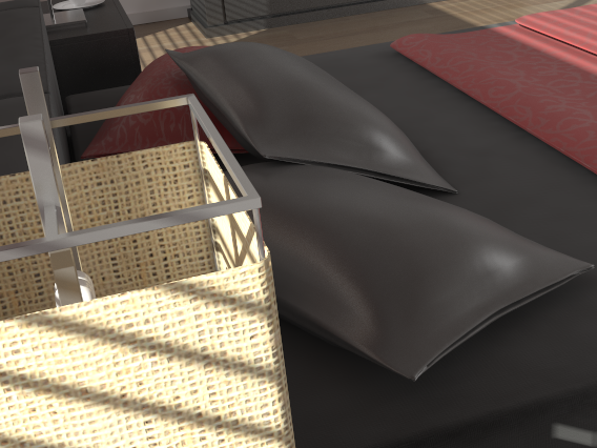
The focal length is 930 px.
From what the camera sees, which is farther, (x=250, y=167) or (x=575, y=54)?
(x=575, y=54)

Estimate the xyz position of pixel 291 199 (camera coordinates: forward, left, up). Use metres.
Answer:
(1.44, 0.01, 0.04)

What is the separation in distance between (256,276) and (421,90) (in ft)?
6.63

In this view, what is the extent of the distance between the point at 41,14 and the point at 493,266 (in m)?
1.63

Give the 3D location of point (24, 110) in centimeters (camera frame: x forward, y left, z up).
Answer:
(164, 47, 20)

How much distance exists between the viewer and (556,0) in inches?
177

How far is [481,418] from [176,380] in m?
0.80

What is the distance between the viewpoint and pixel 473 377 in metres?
1.23

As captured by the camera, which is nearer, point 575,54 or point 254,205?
point 254,205

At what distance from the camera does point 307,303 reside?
4.23 feet

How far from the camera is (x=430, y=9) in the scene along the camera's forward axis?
459 centimetres

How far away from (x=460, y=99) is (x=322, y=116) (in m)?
0.69

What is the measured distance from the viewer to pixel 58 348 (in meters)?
0.40

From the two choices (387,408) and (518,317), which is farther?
(518,317)

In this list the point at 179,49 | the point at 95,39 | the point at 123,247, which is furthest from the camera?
the point at 95,39

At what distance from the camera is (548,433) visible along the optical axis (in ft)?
3.85

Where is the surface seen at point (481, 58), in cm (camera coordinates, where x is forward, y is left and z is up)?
(245, -49, 44)

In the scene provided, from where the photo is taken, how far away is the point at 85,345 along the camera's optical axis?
41 centimetres

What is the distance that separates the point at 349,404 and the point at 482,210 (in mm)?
607

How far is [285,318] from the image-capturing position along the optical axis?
137 centimetres

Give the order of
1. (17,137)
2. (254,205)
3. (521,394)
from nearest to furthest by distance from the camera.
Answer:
(254,205) < (521,394) < (17,137)

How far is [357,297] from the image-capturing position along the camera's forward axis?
125 centimetres

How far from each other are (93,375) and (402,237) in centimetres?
93
